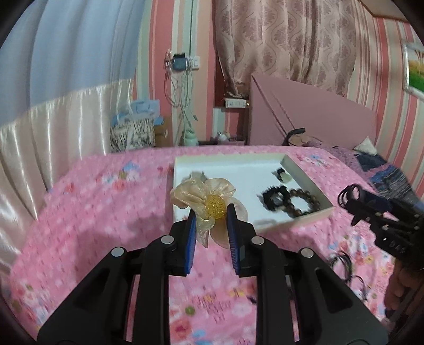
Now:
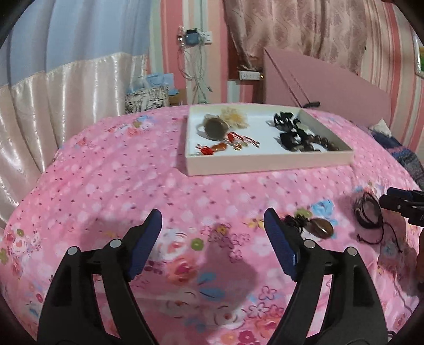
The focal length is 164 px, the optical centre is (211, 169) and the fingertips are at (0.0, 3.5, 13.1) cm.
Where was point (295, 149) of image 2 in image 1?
[276, 210]
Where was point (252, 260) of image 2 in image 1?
[232, 321]
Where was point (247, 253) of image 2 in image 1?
[228, 316]
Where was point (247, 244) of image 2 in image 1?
[228, 309]
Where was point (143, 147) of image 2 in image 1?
[131, 208]
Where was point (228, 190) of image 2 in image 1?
[213, 262]
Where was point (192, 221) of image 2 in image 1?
[184, 292]
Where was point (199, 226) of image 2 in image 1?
[190, 296]
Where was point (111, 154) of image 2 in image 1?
[102, 212]
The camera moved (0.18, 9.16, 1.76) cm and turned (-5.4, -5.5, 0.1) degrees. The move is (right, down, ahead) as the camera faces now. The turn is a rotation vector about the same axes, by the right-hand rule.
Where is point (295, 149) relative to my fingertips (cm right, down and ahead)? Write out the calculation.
In image 1: (276, 210)
Lens distortion: too large to triangulate
Estimated depth ≈ 28.6 cm
Right of the camera ≈ 16.1 cm
Down from the camera ≈ -3.8 cm
Offset = (right, down, depth) − fingertips = (16.1, -3.8, 28.6) − (0.0, 3.5, 13.1) = (16.1, -7.3, 15.5) cm
If I closed now, would that point be between the fingertips? no
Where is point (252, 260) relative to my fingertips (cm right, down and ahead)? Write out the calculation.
In image 1: (232, 321)
Lens distortion: too large to triangulate
Estimated depth ≈ 13.6 cm
Right of the camera ≈ 3.9 cm
Down from the camera ≈ 8.7 cm
Offset = (right, down, depth) − fingertips = (3.9, 8.7, 13.6) − (0.0, 3.5, 13.1) = (3.9, 5.2, 0.5) cm
If I closed now, would that point be between the fingertips? no
